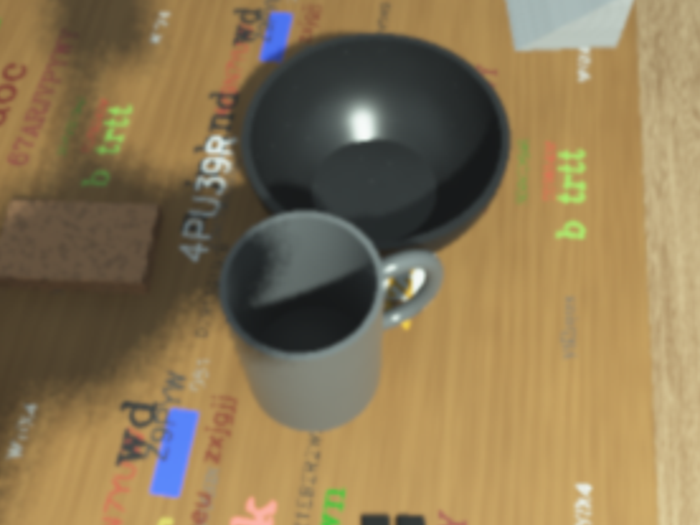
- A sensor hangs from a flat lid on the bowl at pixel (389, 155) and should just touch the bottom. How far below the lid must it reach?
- 0.06 m
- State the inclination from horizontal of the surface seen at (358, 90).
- 57°
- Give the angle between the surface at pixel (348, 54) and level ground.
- 81°
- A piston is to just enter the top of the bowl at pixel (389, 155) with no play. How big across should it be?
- 0.14 m
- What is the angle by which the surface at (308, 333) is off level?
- 0°
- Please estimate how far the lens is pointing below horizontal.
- 62°
